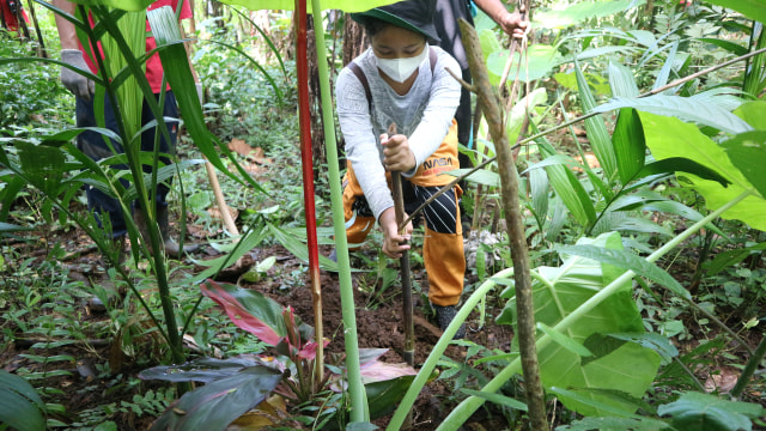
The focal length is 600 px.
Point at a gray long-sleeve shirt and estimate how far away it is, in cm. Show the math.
Position in the image: (397, 109)
Opposite edges: (354, 172), (443, 50)
Size in the image = √((443 − 354)² + (172 − 50)²) = 151 px
Actual size ≈ 57.5 cm
Distance from the camera = focal length × actual size / size in the image = 600 × 57.5 / 151 = 228.5 cm
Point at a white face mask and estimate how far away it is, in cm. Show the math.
Position in the image: (402, 66)
Opposite edges: (383, 72), (427, 54)
Size in the image = √((427 − 383)² + (72 − 54)²) = 48 px
Actual size ≈ 17.9 cm
Distance from the camera = focal length × actual size / size in the image = 600 × 17.9 / 48 = 223.8 cm
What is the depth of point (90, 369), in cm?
178.0
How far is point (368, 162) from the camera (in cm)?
215.7
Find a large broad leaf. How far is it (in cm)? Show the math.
Position in the image: (187, 87)
Opposite edges: (153, 11), (261, 190)
Size in the image = √((261 − 153)² + (190 − 11)²) = 209 px
Actual size ≈ 44.8 cm
Distance from the camera = focal length × actual size / size in the image = 600 × 44.8 / 209 = 128.6 cm
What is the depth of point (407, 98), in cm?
234.3
